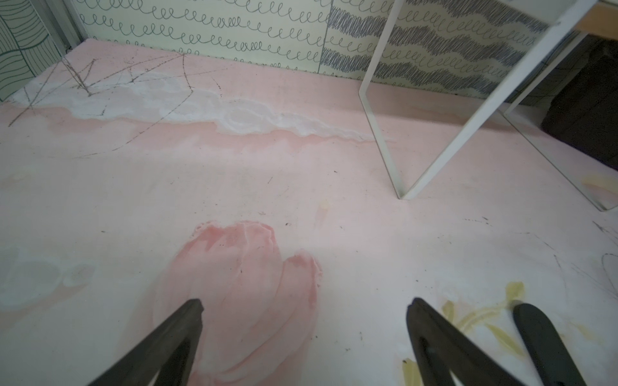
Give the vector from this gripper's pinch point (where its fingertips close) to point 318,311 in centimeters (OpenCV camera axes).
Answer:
(0.9, 3.0, 5.6)

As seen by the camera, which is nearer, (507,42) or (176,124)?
(176,124)

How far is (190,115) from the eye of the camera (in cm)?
25.2

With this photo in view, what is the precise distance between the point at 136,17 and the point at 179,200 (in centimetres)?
32.0

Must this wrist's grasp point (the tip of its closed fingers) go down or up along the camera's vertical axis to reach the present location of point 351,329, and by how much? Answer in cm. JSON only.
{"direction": "down", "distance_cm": 4.0}

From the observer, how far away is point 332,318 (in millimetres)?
149

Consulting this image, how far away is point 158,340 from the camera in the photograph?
0.07 m

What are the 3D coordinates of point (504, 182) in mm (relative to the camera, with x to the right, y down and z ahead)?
(256, -6, 277)

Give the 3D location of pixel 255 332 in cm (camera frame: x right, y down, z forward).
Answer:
(-3.1, 8.6, 13.7)

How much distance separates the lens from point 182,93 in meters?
0.28

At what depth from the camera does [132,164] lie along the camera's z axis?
198 mm

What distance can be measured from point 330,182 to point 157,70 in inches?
10.99

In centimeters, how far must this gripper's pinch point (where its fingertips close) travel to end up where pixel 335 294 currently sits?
7.2

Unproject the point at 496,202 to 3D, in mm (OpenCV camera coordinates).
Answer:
(223, 16, 252)

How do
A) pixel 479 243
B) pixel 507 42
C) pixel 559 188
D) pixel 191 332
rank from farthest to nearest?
pixel 507 42 → pixel 559 188 → pixel 479 243 → pixel 191 332

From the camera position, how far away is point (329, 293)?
0.16 metres

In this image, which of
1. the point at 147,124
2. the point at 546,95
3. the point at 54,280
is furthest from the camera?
the point at 546,95

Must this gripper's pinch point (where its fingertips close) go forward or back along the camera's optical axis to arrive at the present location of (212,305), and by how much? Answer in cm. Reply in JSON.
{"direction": "forward", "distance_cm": 4.7}

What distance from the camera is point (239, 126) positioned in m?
0.26

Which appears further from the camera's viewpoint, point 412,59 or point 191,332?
point 412,59

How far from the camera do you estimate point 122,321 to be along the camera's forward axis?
0.425 ft

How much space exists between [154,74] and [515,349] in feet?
1.49

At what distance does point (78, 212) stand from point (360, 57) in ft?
1.39

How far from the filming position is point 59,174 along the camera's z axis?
0.589 feet

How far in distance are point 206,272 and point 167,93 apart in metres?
0.23

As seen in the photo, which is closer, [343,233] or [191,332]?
[191,332]

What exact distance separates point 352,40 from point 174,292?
410 mm
